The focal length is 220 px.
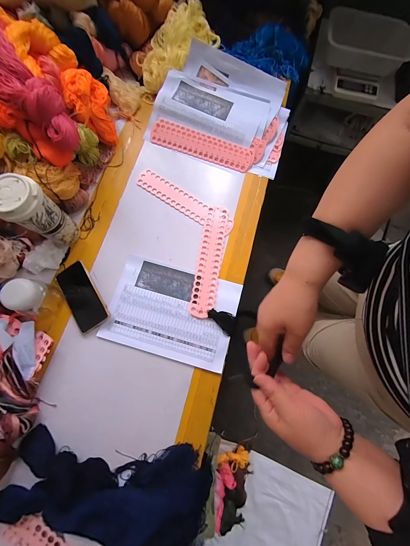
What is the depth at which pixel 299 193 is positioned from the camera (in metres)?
1.36

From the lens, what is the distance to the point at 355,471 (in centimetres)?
23.5

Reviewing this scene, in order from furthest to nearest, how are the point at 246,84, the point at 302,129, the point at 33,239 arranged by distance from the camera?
the point at 302,129 → the point at 246,84 → the point at 33,239

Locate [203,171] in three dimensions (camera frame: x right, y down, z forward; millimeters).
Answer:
(-4, -290, 632)

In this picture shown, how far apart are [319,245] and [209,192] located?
41.9 cm

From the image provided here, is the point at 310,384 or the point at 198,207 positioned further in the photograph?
the point at 310,384

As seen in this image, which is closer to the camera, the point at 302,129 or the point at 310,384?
the point at 302,129

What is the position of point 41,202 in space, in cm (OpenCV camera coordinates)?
(-31.1, -13.5, 42.3)

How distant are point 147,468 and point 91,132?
2.585ft

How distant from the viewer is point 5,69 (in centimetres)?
46.1

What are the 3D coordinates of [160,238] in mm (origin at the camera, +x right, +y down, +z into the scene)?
(-118, -91, 586)

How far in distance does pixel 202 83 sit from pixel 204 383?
2.690 feet

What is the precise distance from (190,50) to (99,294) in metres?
0.74

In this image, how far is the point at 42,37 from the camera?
0.55 metres

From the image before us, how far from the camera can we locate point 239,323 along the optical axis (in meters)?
1.14

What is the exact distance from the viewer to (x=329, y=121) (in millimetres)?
1009

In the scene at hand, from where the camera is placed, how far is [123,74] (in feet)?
2.35

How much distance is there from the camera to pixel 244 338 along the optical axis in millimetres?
1116

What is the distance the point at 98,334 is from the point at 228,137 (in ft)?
2.06

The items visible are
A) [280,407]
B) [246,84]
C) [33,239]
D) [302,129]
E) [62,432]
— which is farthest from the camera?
[302,129]

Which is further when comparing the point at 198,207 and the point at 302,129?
the point at 302,129

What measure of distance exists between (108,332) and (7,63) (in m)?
0.60

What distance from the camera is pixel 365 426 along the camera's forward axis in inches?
45.15
